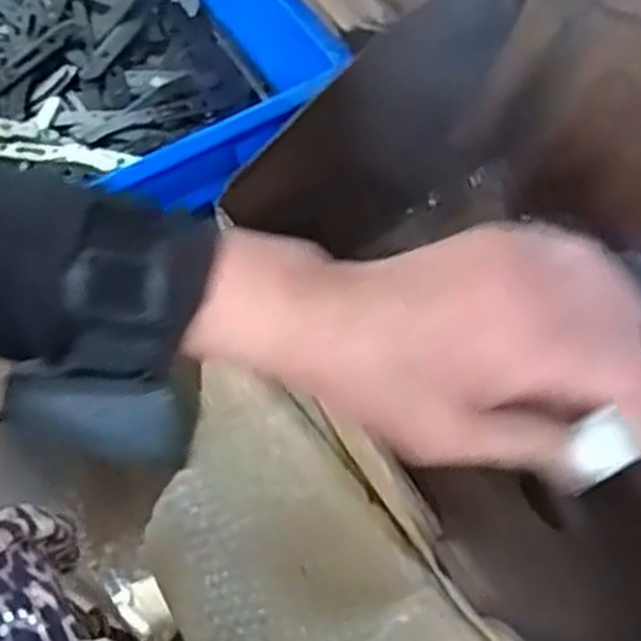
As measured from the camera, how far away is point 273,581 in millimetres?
582

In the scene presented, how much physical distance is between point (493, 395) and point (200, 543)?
1.277ft

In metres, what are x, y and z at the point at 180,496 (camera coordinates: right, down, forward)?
(-0.104, 0.131, 0.651)

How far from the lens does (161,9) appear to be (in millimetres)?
745

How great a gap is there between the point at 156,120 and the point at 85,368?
1.376 feet

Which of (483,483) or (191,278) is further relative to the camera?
(483,483)

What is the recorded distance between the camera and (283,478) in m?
0.563

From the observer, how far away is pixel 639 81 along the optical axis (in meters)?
0.475

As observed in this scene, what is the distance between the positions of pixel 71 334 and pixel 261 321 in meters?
0.070

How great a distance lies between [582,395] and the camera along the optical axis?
281 millimetres

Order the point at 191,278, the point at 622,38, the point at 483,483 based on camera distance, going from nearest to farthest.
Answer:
the point at 191,278, the point at 622,38, the point at 483,483

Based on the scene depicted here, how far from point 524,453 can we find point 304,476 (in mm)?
274

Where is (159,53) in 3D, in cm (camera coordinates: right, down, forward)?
(-13.5, -22.0, 74.5)

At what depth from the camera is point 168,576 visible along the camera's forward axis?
0.639 metres

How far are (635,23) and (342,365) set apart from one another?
0.255 metres

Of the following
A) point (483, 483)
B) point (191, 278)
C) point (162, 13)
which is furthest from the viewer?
point (162, 13)

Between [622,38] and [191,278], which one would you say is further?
[622,38]

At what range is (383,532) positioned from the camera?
21.03 inches

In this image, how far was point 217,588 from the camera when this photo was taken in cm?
60.7

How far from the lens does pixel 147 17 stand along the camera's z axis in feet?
2.433

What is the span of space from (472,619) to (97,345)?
0.283 meters

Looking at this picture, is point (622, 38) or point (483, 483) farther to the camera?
point (483, 483)

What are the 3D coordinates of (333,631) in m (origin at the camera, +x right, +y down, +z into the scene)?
(0.007, 0.192, 0.543)
